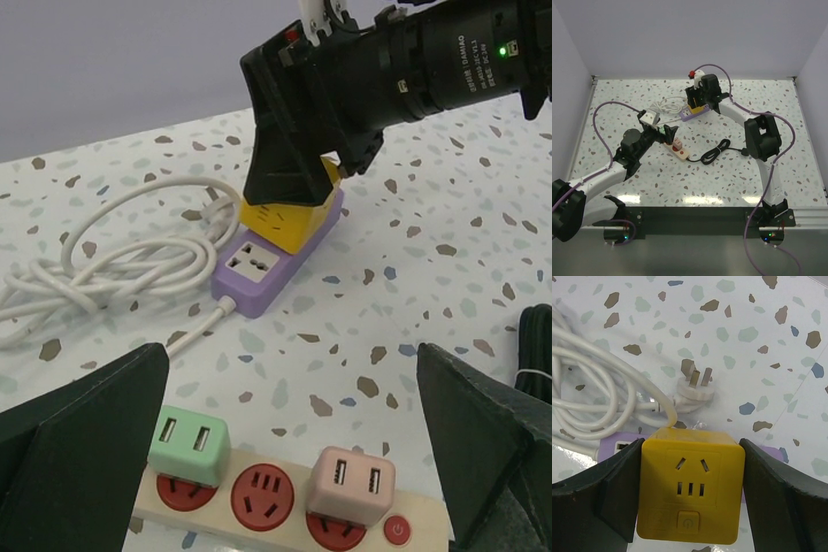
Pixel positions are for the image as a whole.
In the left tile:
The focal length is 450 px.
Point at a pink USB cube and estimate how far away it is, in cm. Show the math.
Pixel: (354, 489)
Edges: (311, 477), (394, 497)
Span in the image = sqrt((394 - 311)**2 + (497 - 477)**2) = 85 px
True span ~ 4.3 cm
Distance = focal length * true span / span in the image = 450 * 4.3 / 85 = 22.8 cm
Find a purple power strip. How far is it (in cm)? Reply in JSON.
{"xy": [274, 255], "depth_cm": 37.4}
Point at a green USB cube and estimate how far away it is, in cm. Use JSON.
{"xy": [190, 446], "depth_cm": 22.3}
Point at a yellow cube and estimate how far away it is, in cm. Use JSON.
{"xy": [285, 218], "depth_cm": 35.1}
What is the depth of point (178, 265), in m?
0.344
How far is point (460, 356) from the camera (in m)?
0.371
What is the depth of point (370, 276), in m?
0.414
